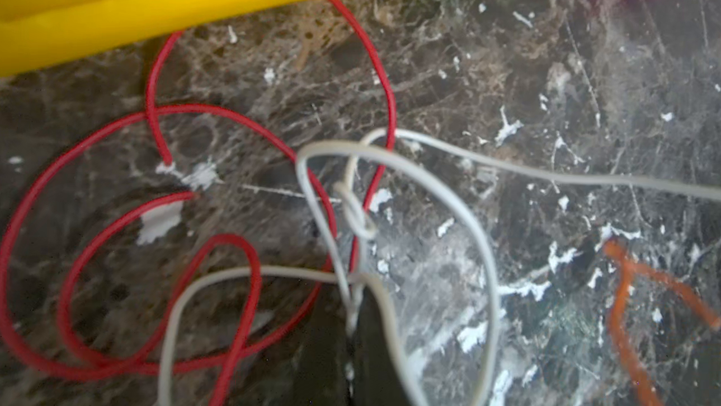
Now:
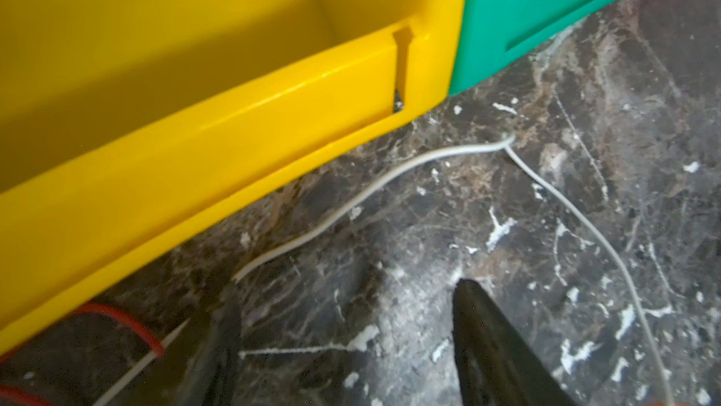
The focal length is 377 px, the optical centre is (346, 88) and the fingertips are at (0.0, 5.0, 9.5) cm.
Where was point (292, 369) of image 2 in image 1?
[305, 215]
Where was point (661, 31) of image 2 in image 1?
out of view
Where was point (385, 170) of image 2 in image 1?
[412, 45]
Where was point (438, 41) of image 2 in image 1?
out of view
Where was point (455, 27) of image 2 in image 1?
out of view
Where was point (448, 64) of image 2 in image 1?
out of view
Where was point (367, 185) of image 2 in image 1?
[393, 54]
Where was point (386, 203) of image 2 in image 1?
[409, 76]
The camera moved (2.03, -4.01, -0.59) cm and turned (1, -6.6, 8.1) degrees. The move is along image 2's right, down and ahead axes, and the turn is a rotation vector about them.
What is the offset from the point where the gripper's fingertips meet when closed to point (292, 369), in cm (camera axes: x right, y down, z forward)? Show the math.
In image 1: (305, 215)
Lens distortion: small
With the camera's turn undone = (305, 215) rotated by (-1, 6.6, -8.1) degrees = (367, 223)
Shift in y = 223 - 369 = -146 px
Pixels from centre = 223 - 88 = 135 px
Depth = (focal length · move down - pixels from centre · move ahead) / shift = (377 · (-4.01) - 135 · (-0.59)) / (-146) = (-1511.77 - (-79.65)) / (-146) = -1432.12 / (-146) = 9.8 cm
Right of the camera ≈ -1.4 cm
Down from the camera ≈ 6.8 cm
From the fingertips = (right, down, depth) - fingertips = (-1.4, 6.8, 9.8) - (0.0, 5.0, 9.5) = (-1.4, 1.8, 0.3) cm
Would the fingertips close on that exact spot? maybe
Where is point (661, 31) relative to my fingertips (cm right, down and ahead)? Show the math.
In image 1: out of view, so can't triangulate
Depth by eye ≈ 17.9 cm
Right of the camera = (x - centre x) · depth / focal length = (661 - 346) · 17.9 / 377 = 15.0 cm
Down from the camera = (y - centre y) · depth / focal length = (31 - 88) · 17.9 / 377 = -2.7 cm
From the fingertips = (right, down, depth) - fingertips = (15.0, -2.7, 17.9) - (0.0, 5.0, 9.5) = (15.0, -7.7, 8.4) cm
Would the fingertips close on that exact spot? no
